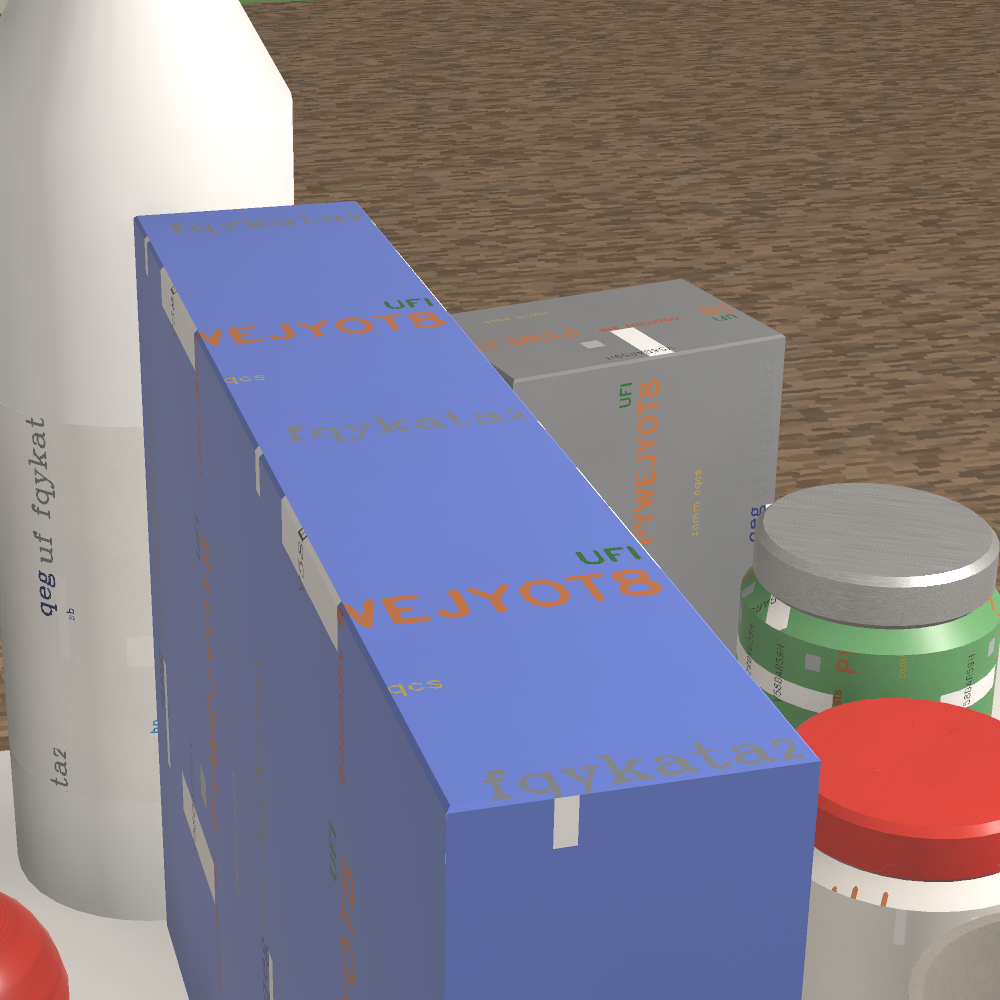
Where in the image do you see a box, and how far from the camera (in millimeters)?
[427, 663], 379 millimeters

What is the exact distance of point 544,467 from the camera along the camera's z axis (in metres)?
0.454

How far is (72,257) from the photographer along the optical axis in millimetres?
609

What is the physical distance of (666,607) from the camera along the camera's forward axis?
0.399m

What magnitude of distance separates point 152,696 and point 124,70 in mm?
175

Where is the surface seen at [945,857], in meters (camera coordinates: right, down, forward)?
(0.103, 0.083, 0.548)

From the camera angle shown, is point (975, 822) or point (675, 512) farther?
point (675, 512)

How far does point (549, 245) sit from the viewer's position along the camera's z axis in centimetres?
351.8

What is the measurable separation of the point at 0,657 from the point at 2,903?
1.737 metres

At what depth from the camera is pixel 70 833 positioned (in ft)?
2.240

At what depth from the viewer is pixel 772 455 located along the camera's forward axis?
69.8cm

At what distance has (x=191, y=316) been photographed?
53.0 centimetres

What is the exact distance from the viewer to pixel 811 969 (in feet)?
1.873

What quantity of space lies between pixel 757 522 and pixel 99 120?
0.666 ft

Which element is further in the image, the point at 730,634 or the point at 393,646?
the point at 730,634

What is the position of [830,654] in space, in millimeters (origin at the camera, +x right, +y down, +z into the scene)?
(86, 40, 612)

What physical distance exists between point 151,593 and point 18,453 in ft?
0.172

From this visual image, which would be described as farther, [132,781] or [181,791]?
[132,781]
